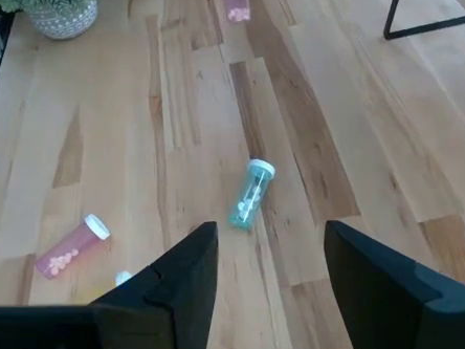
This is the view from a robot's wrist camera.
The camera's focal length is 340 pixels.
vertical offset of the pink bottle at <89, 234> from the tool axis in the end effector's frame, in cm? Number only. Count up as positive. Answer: -11
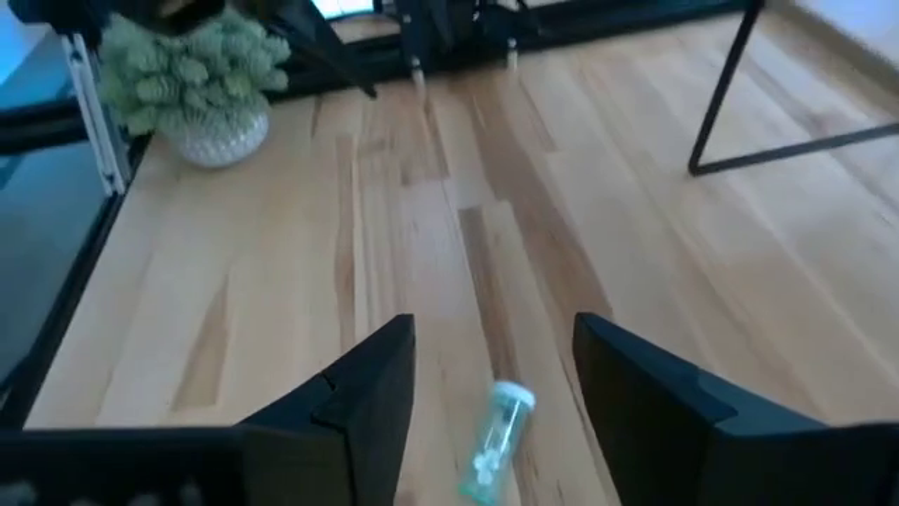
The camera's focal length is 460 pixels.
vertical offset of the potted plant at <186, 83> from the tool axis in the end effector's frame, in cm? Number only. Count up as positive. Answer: 6
